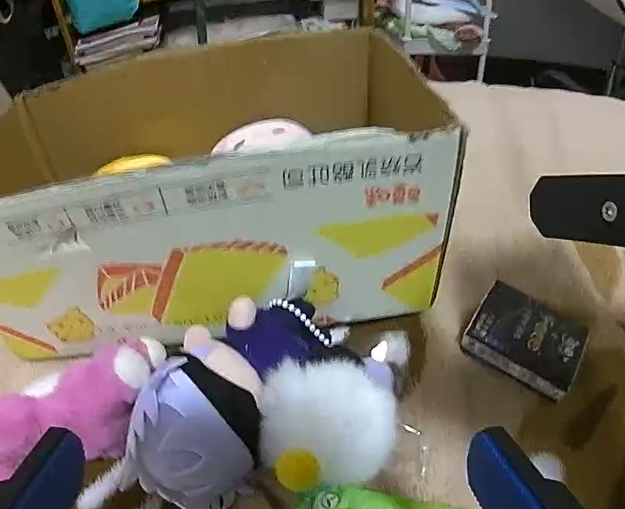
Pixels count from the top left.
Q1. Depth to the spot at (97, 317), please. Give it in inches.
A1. 8.5 in

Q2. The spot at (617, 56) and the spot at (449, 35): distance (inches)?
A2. 20.9 in

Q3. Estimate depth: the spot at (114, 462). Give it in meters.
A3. 0.198 m

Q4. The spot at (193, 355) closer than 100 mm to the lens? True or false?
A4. false

